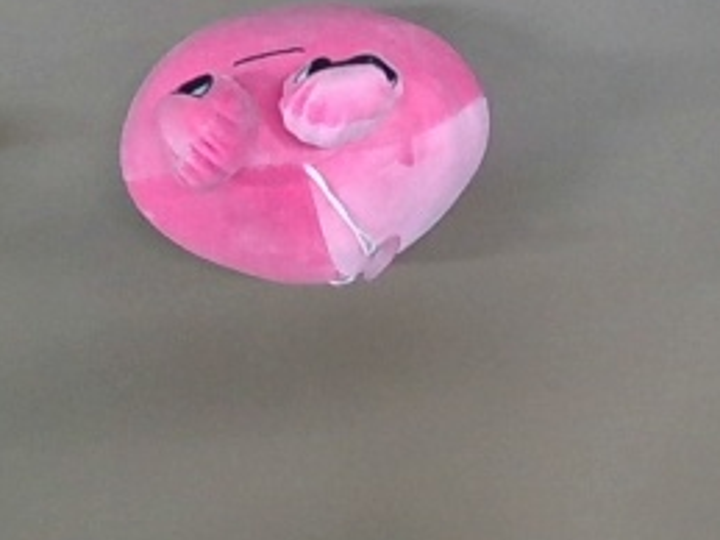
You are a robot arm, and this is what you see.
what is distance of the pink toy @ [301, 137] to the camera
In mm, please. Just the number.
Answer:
460
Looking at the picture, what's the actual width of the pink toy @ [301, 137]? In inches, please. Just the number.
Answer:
7
